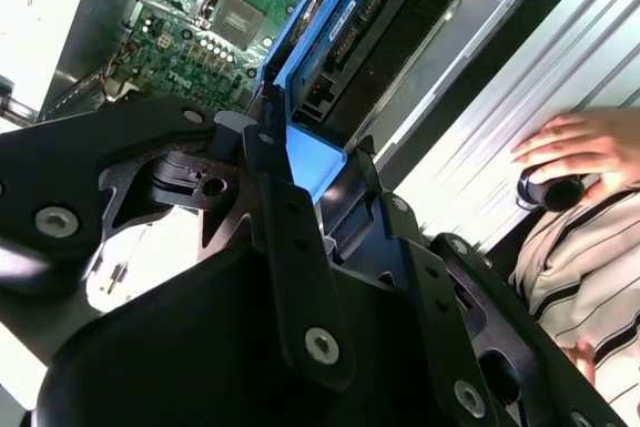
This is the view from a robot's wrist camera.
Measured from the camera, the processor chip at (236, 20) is 0.426m away.
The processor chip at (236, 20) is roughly 0.041m across.
